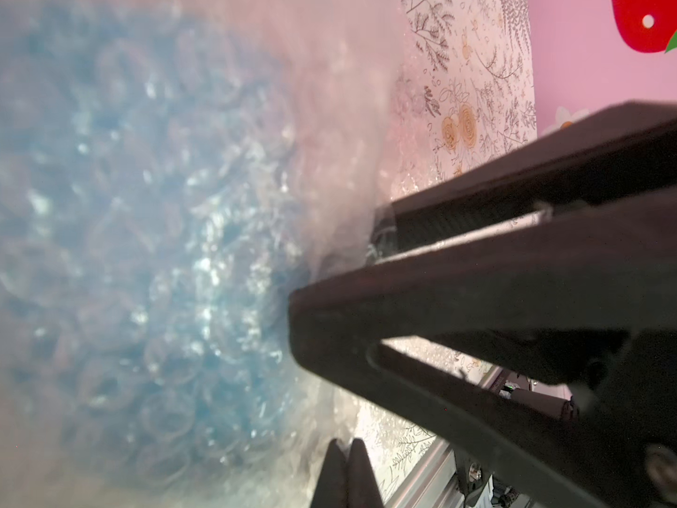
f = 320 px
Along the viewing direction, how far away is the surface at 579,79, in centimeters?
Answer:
About 45.8 centimeters.
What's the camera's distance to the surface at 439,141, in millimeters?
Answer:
About 267 millimeters.
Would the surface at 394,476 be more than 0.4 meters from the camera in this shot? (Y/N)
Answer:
N.
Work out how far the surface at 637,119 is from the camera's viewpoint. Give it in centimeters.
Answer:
About 6.1 centimeters.
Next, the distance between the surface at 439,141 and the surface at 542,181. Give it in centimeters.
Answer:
About 21.8 centimeters.
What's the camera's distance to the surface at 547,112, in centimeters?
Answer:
About 49.2 centimeters.
